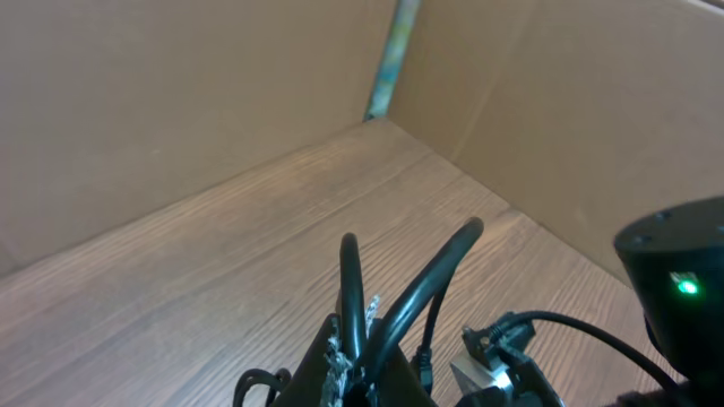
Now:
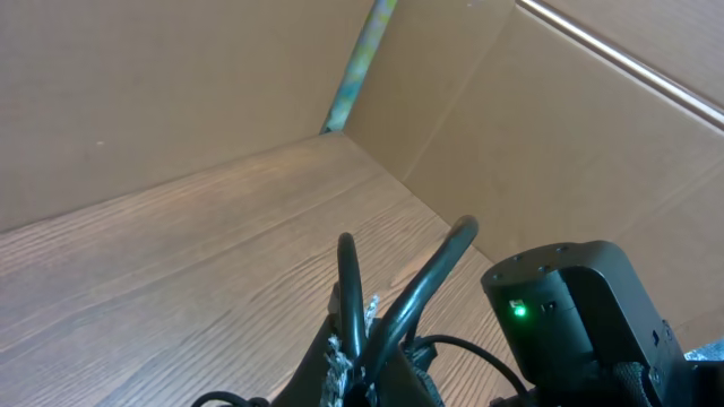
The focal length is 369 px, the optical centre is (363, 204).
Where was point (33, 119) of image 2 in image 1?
[97, 134]
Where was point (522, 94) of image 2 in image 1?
[577, 50]
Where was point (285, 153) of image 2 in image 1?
[330, 144]
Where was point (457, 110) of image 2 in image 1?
[505, 78]
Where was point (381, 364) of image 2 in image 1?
on the gripper
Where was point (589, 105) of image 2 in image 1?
[662, 50]
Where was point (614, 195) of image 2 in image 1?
[701, 149]
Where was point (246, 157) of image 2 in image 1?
[292, 152]
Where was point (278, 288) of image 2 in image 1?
[334, 278]
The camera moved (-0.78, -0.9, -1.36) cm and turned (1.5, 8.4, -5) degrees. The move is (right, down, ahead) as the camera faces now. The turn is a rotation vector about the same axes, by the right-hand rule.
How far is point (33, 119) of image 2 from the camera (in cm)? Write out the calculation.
Same point in image 1: (97, 134)
Lens distortion: small
Corrected for the turn = (97, 134) rotated by (-1.5, -8.4, 5) degrees = (14, 107)
Parallax in x = 14 - 33 = -19 px
Pixels from centre = 14 - 363 = -349 px
Depth = (focal length * move right - pixels from centre * move ahead) / parallax = (369 * (-0.78) - (-349) * (-1.36)) / (-19) = (-287.82 - 474.64) / (-19) = -762.46 / (-19) = 40.1 cm
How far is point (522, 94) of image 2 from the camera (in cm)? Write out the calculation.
Same point in image 1: (577, 50)
Lens distortion: small
Corrected for the turn = (577, 50) rotated by (-1.5, -8.4, 5) degrees = (519, 87)
Parallax in y = 87 - 94 = -7 px, too small to triangulate
Depth by eye: about 64.5 cm
